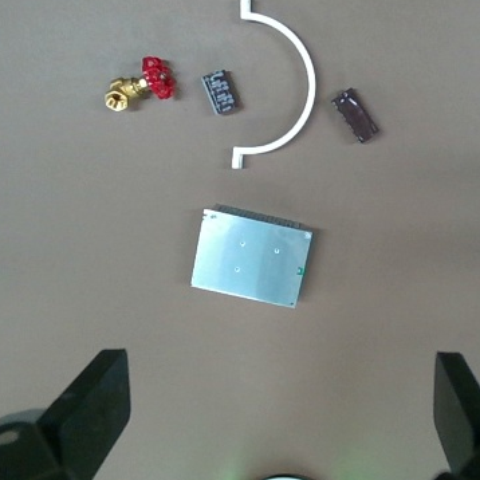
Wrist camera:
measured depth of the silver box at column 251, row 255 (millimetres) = 620
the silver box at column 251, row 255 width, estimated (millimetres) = 128
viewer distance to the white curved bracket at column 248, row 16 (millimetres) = 592
